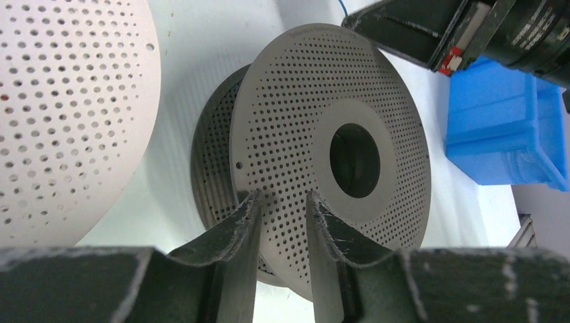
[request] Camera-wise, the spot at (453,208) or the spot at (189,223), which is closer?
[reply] the spot at (189,223)
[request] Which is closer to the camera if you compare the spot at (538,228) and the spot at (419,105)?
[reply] the spot at (419,105)
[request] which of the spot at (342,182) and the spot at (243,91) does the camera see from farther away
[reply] the spot at (342,182)
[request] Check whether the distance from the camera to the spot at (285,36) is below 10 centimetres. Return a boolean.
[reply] false
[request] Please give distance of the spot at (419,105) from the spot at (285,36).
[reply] 29.6 centimetres
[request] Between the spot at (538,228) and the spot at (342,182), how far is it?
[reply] 68.9 centimetres
